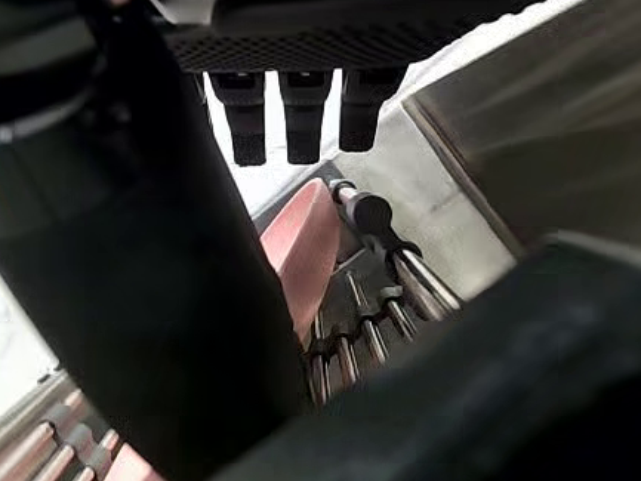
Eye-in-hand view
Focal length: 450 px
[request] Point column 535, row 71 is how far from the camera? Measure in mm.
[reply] Somewhere near 200 millimeters.
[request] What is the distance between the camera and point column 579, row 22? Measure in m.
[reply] Roughly 0.181 meters.
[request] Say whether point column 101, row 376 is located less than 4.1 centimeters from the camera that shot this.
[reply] no
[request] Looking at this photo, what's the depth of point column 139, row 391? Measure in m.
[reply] Close to 0.065 meters.
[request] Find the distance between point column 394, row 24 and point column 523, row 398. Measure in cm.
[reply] Around 4.9 centimeters.
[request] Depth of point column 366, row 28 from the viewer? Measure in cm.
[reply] Around 6.3 centimeters.
